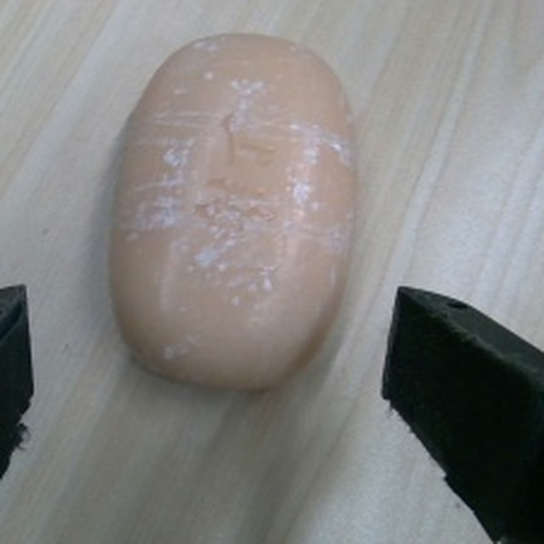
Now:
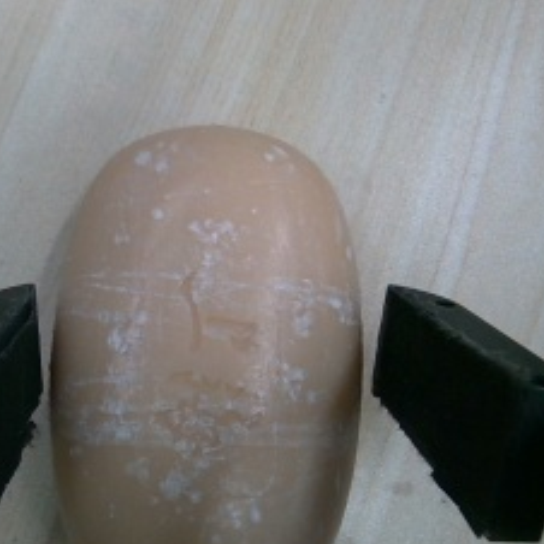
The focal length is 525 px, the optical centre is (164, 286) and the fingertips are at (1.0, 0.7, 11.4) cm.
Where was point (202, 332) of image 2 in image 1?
[235, 152]
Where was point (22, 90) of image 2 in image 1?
[107, 20]
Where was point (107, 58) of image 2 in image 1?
[172, 3]
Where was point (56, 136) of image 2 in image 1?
[130, 53]
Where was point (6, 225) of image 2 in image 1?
[85, 114]
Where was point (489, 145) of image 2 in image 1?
[468, 80]
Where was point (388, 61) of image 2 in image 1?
[390, 16]
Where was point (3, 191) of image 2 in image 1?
[86, 89]
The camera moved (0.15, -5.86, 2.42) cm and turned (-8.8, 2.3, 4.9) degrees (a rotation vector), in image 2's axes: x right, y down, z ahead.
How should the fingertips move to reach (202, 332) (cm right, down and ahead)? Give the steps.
Match in image 1: (235, 152)
Lens distortion: small
Without the rotation = (235, 152) rotated by (8.8, -2.3, -4.9) degrees = (201, 58)
Parallax in y = 58 - 332 = -274 px
Pixels from centre = 58 - 286 = -228 px
Depth = (focal length * move down - pixels from centre * move ahead) / parallax = (525 * (-5.86) - (-228) * 2.42) / (-274) = (-3076.5 - (-551.76)) / (-274) = -2524.74 / (-274) = 9.2 cm
Right of the camera = (x - centre x) * depth / focal length = (202 - 164) * 9.2 / 525 = 0.7 cm
Down from the camera = (y - centre y) * depth / focal length = (332 - 286) * 9.2 / 525 = 0.8 cm
From the fingertips = (right, down, depth) - fingertips = (0.7, 0.8, 9.2) - (1.0, 0.7, 11.4) = (-0.3, 0.1, -2.2) cm
Would closing now pinch that exact spot? yes
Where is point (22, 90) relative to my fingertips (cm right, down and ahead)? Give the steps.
Match in image 1: (107, 20)
Lens distortion: small
Without the rotation = (107, 20) rotated by (8.8, -2.3, -4.9) degrees = (50, -85)
Parallax in y = -85 - 90 = -175 px
Pixels from centre = -85 - 286 = -371 px
Depth = (focal length * move down - pixels from centre * move ahead) / parallax = (525 * (-5.86) - (-371) * 2.42) / (-175) = (-3076.5 - (-897.82)) / (-175) = -2178.68 / (-175) = 12.4 cm
Right of the camera = (x - centre x) * depth / focal length = (22 - 164) * 12.4 / 525 = -3.4 cm
Down from the camera = (y - centre y) * depth / focal length = (90 - 286) * 12.4 / 525 = -4.6 cm
From the fingertips = (right, down, depth) - fingertips = (-3.4, -4.6, 12.4) - (1.0, 0.7, 11.4) = (-4.4, -5.3, 1.0) cm
Would closing now pinch that exact spot? no
